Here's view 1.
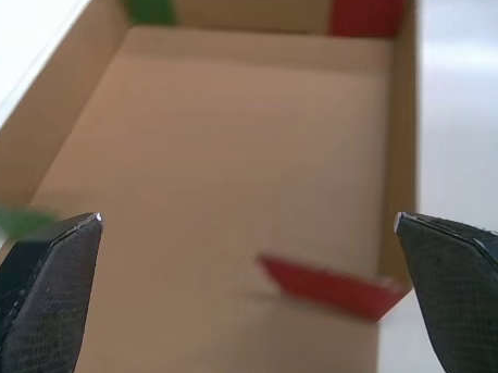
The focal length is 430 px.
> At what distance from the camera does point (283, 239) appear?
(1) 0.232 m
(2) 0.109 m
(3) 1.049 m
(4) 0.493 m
1
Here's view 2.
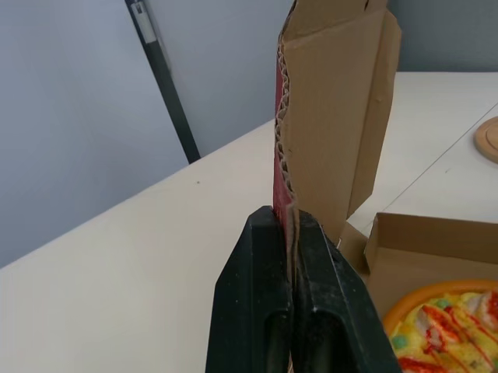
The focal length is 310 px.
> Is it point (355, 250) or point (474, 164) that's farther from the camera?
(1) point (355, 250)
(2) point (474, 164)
2
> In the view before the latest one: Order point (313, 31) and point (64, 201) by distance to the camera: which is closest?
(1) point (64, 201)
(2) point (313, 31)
1
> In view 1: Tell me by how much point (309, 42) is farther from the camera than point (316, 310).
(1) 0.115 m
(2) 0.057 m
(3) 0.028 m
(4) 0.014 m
1
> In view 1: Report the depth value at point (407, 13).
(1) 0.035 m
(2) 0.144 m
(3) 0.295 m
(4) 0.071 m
3
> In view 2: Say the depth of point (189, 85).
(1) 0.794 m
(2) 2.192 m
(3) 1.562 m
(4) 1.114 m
1
